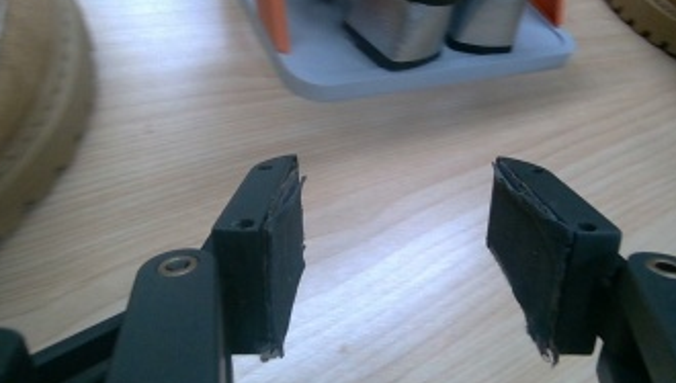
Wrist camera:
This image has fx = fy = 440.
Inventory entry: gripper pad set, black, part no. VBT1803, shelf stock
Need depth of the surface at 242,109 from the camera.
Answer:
The surface at 242,109 sits about 9.4 inches away.
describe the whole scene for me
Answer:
An open black gripper with worn pads on its jaws reaches in from the bottom of the frame, with nothing between the jaws. Beyond it, a grey base with rounded corners carries silver pieces with dark bottoms and orange uprights, all on a light wood-grain surface. Part of a tan rounded object with a notched rim shows on the left, and a similar edge shows at the top right.
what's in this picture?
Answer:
A black two-jaw gripper is open over a light wood-grain surface, with a grey tray-like base holding silver and orange parts at the top and tan rounded objects at the edges.
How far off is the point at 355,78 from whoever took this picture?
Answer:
10.1 inches, roughly.
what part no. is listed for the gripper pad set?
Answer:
The listed part number is VBT1803.
